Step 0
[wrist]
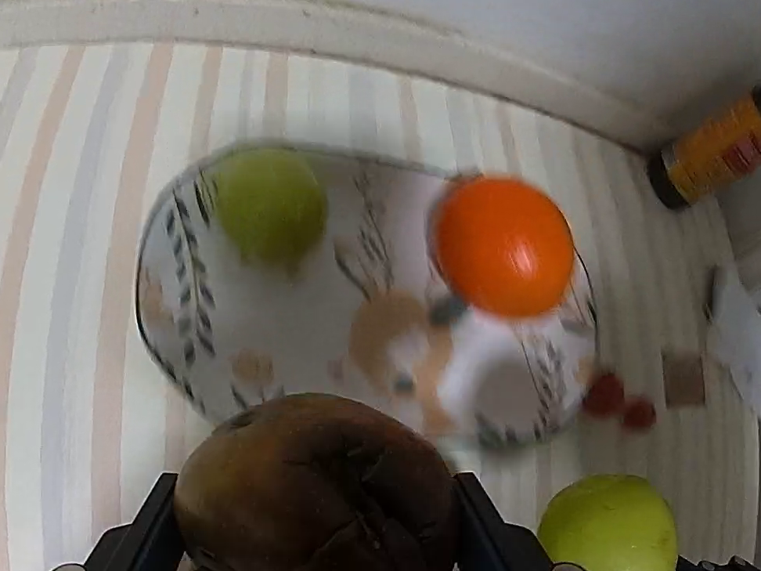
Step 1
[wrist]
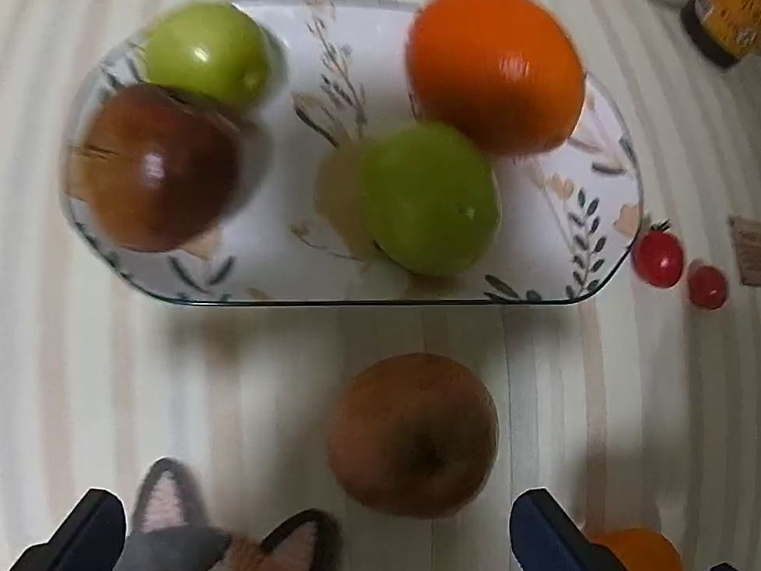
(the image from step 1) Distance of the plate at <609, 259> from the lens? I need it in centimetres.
approx. 18.7cm
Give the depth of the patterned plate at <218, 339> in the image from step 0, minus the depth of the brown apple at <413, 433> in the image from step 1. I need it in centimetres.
9.2cm
